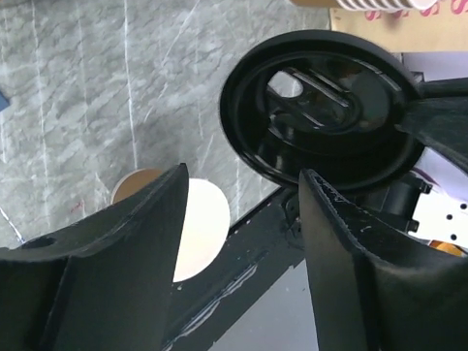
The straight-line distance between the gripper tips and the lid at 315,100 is 4.7 cm.
